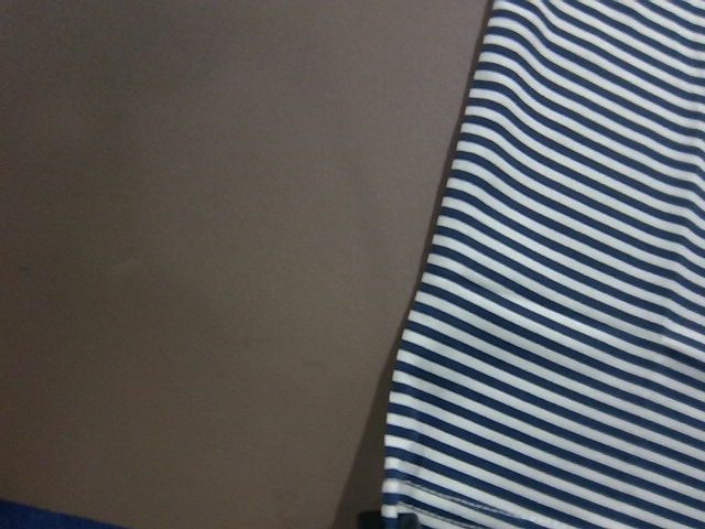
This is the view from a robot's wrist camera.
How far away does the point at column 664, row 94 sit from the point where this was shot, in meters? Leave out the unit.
0.186
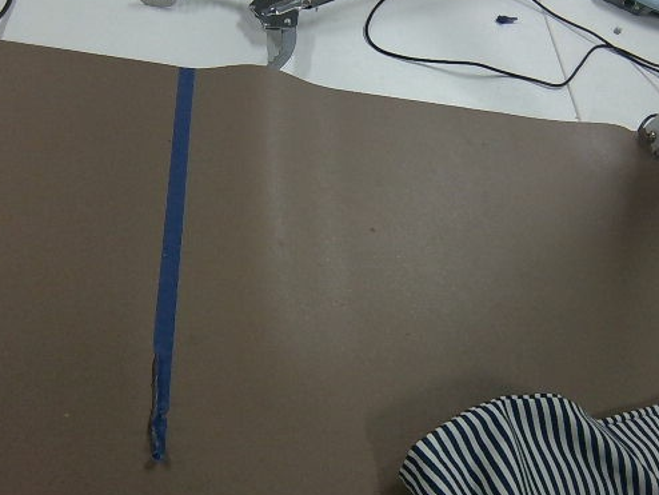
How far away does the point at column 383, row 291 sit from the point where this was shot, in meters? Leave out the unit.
0.374
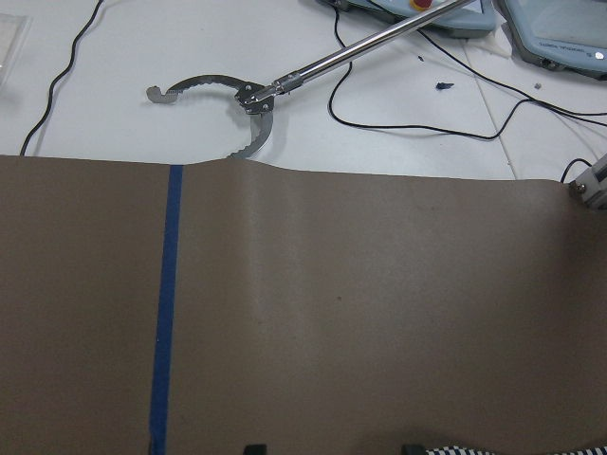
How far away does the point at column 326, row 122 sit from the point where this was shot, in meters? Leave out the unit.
0.562
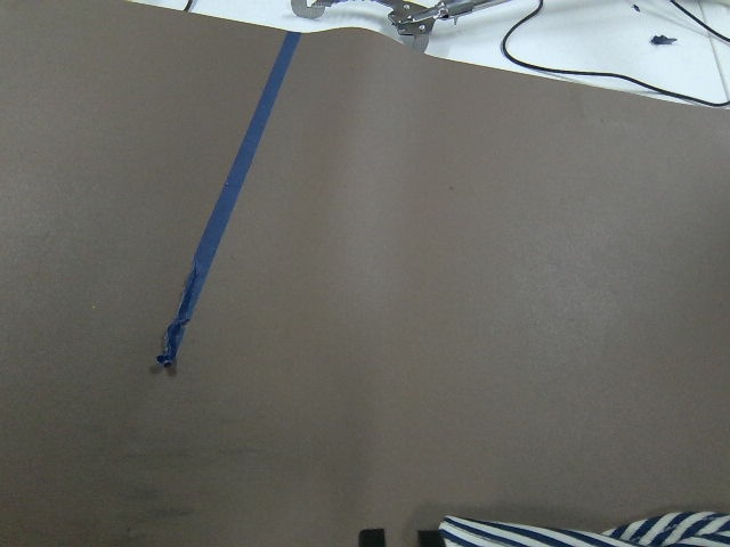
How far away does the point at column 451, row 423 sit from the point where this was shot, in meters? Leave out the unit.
0.236
